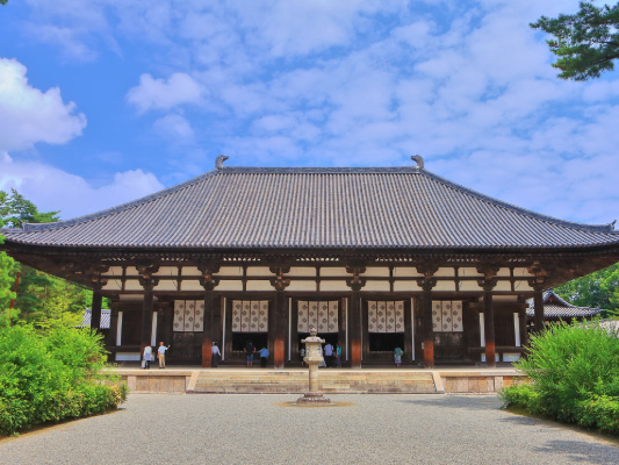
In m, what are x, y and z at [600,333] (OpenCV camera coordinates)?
(5.61, 1.93, 10.07)

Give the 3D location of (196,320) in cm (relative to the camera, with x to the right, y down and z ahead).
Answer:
(-443, 345, 2102)

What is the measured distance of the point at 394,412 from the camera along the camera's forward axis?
11345 millimetres

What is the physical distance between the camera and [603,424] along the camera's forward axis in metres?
8.37

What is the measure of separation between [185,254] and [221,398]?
568 cm

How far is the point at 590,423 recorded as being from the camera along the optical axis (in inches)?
344

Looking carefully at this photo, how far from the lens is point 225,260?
19.2 m

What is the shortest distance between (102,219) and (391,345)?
12.7 meters

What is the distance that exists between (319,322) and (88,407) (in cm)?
1103

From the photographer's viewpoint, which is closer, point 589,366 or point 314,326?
point 589,366

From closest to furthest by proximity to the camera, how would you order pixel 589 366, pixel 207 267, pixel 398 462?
1. pixel 398 462
2. pixel 589 366
3. pixel 207 267

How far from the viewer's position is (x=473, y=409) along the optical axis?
38.7 ft

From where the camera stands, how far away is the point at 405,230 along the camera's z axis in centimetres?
1969

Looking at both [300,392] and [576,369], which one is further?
[300,392]

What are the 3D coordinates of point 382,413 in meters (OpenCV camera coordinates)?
(1.54, 3.81, 11.15)

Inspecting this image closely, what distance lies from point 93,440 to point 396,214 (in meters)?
15.6

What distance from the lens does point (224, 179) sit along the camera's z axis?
84.7ft

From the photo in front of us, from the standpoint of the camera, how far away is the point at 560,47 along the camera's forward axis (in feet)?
38.3

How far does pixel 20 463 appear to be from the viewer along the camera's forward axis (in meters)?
6.80

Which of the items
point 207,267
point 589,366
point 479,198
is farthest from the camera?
point 479,198

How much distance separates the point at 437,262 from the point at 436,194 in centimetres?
600

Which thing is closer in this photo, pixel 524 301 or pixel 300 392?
pixel 300 392

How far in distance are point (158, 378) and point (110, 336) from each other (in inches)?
211
